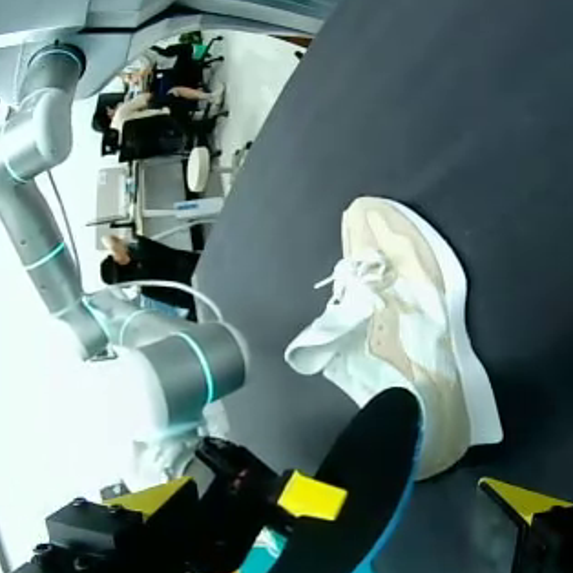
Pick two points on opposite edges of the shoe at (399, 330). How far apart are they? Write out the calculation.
Actual size ≈ 20.1 cm
Edges: (334, 273), (499, 417)
Size in pixels = √((499 − 334)² + (417 − 273)²) = 219 px
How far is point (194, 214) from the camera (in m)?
3.00
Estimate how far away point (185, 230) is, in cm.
346.7
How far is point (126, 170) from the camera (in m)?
3.49
